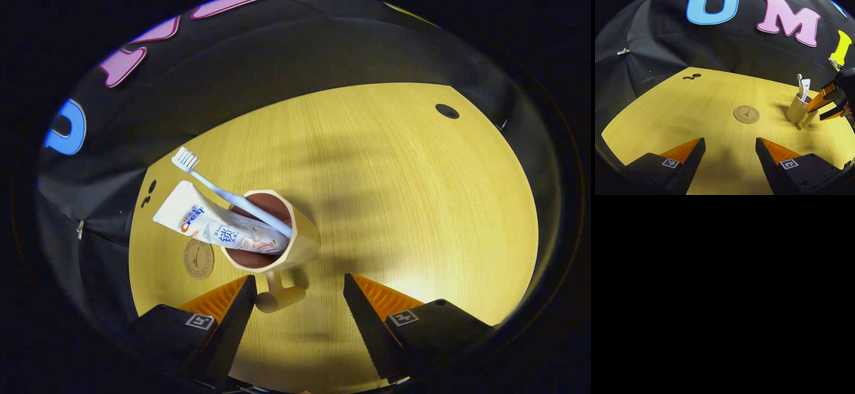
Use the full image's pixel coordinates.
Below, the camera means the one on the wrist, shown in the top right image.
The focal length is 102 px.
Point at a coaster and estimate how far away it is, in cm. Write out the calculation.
Pixel: (746, 114)
Opposite edges: (734, 110), (759, 118)
Apparent size = √((759 - 734)² + (118 - 110)²) = 26 px
Actual size ≈ 8.8 cm
Depth = focal length · actual size / apparent size = 102 · 8.8 / 26 = 34.5 cm
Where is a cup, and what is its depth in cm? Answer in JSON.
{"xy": [796, 109], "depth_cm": 29.0}
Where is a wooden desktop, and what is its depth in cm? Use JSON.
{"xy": [681, 111], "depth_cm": 29.2}
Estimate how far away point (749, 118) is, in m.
0.310
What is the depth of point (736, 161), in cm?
18.2
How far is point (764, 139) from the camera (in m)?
0.137
